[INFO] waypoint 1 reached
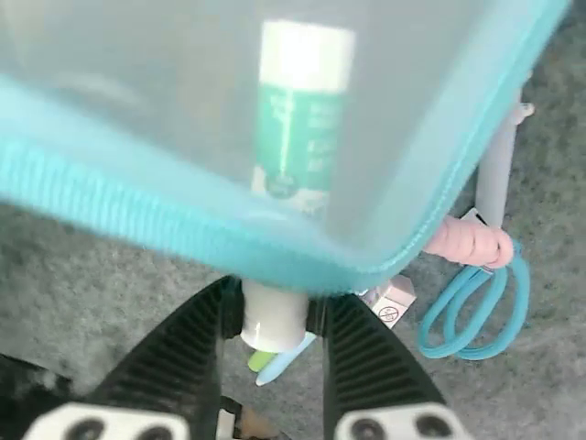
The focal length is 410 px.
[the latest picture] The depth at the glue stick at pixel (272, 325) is 12.0 cm.
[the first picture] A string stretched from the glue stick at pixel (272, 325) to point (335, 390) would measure 3.6 cm.
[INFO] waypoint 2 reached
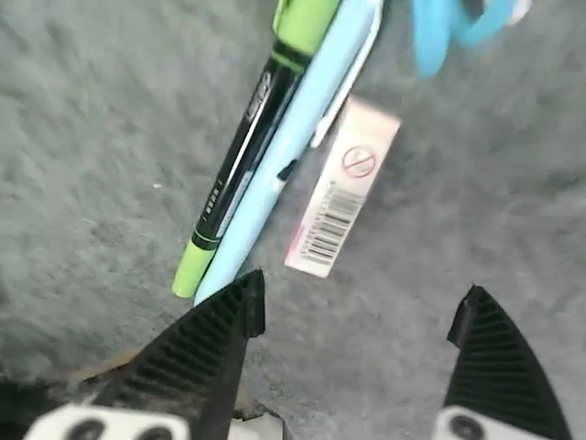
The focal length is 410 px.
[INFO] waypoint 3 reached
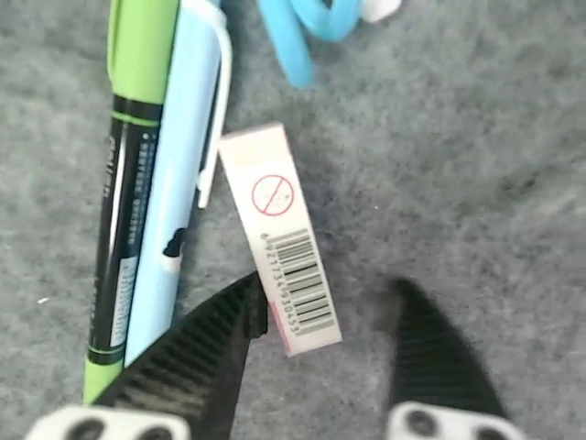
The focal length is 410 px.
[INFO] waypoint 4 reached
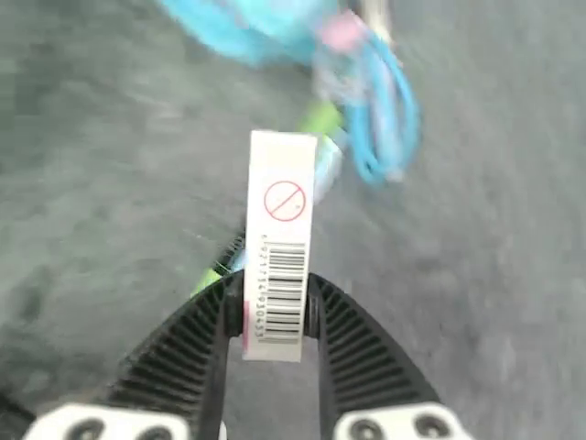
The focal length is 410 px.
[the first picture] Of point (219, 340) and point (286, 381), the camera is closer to point (219, 340).
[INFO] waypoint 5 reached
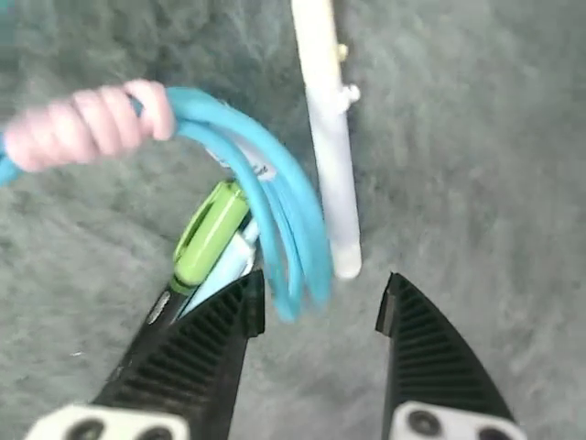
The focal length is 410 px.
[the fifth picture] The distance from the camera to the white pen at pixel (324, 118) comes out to 13.9 cm.
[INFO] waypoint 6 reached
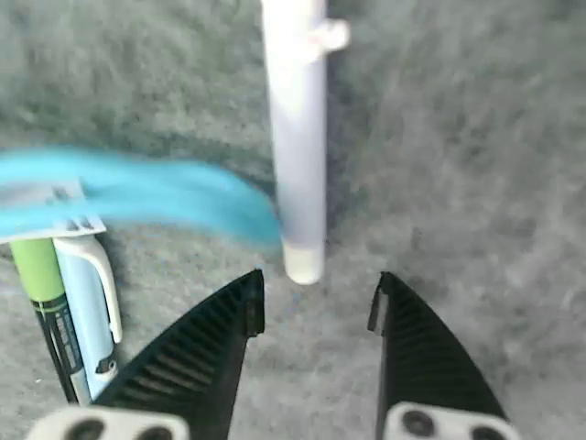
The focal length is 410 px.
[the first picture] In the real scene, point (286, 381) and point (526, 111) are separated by 19.2 cm, point to point.
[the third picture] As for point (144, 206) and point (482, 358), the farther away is point (482, 358).
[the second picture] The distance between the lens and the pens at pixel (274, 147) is 12.9 cm.
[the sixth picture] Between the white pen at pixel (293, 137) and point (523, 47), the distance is 5.4 cm.
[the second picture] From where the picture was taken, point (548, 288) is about 15.8 cm away.
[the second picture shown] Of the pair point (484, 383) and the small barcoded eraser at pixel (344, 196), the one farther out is the small barcoded eraser at pixel (344, 196).
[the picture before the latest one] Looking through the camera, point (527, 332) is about 18.1 cm away.
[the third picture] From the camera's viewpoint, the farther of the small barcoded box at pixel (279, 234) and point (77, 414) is the small barcoded box at pixel (279, 234).
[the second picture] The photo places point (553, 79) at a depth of 12.5 cm.
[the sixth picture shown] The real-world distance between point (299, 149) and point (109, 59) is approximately 5.0 cm.
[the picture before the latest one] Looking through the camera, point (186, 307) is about 16.3 cm away.
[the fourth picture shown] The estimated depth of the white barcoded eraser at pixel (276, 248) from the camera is 11.6 cm.
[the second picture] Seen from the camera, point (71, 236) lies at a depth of 15.7 cm.
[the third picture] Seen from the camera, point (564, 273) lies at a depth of 12.1 cm.
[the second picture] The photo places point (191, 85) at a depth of 13.0 cm.
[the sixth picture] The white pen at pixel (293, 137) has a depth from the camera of 10.0 cm.
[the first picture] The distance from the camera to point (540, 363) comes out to 23.9 cm.
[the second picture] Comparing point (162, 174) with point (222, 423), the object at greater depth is point (162, 174).
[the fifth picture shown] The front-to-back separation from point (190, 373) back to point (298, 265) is 6.5 cm.
